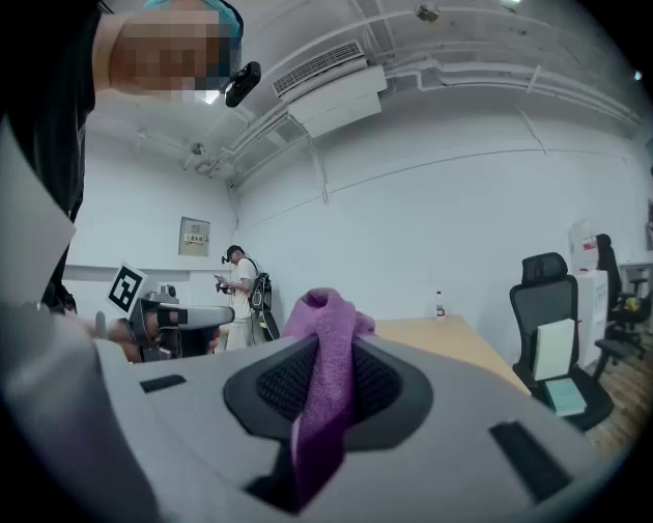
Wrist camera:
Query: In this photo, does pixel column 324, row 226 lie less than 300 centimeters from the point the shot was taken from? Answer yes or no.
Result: yes
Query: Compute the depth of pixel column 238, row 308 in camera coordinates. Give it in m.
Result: 1.577 meters
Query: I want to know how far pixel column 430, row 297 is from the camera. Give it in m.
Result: 1.175 meters
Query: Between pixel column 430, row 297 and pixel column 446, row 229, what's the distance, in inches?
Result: 23.6 inches
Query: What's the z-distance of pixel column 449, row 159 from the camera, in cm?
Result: 108.0 centimeters
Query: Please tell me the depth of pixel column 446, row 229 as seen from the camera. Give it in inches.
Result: 44.3 inches
